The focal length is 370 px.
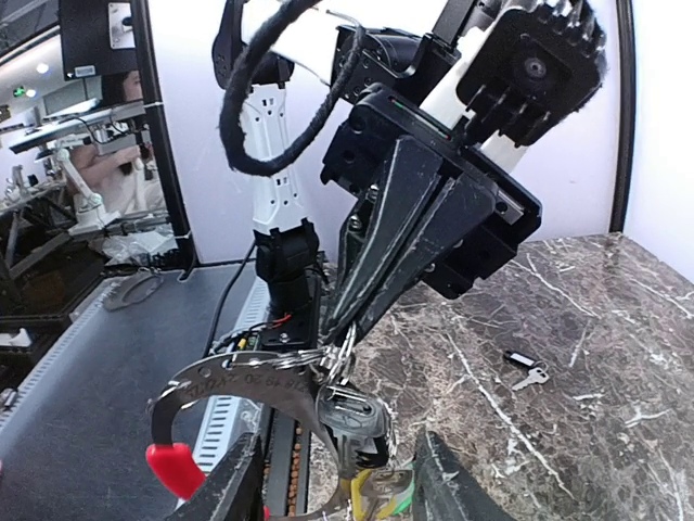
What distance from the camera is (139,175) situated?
132.8 centimetres

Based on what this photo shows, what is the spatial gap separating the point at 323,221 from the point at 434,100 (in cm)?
60.8

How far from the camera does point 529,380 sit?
38.3 centimetres

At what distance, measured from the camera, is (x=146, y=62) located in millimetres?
581

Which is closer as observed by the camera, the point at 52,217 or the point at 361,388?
the point at 361,388

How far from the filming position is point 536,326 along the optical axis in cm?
46.9

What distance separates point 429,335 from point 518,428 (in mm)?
189

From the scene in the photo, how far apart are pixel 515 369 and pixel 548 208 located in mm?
486

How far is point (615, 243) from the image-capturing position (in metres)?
0.651

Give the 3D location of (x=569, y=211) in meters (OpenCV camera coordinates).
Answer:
(0.538, -0.115, 0.738)

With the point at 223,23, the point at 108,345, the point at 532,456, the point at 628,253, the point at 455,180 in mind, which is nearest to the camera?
the point at 455,180

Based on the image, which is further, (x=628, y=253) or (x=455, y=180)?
(x=628, y=253)

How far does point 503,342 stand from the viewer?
452 millimetres

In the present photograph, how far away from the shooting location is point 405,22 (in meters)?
0.576

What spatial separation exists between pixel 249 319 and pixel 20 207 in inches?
130.10

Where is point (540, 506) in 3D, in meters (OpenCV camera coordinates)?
(0.179, 0.216, 0.244)

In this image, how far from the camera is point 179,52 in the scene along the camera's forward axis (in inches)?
23.14
